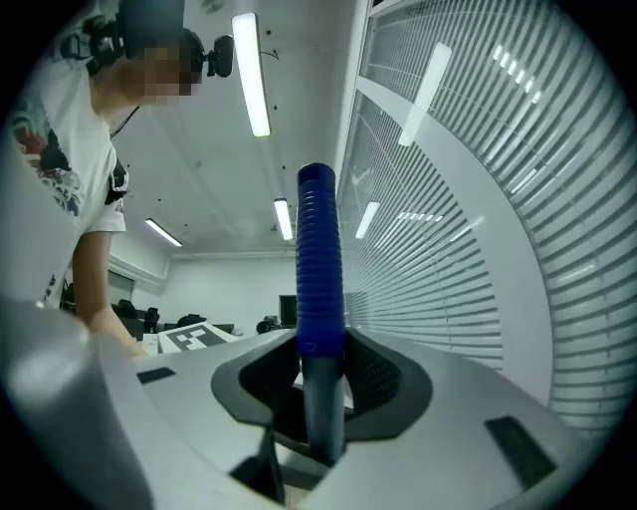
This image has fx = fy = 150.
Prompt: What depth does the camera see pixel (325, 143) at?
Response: about 2.238 m

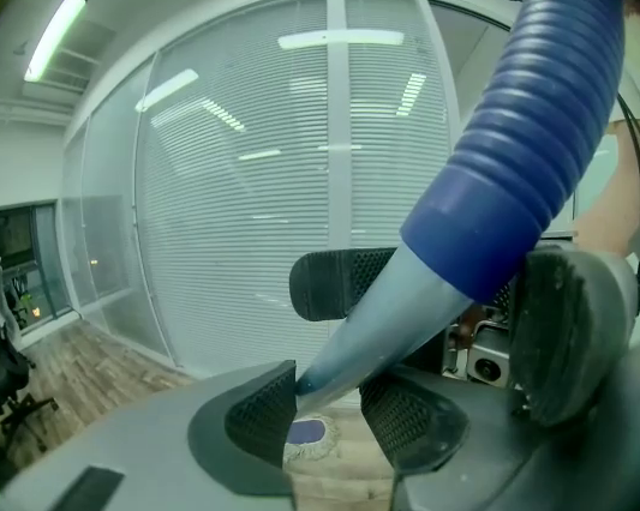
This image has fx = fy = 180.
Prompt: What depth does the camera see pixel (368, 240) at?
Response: about 0.701 m

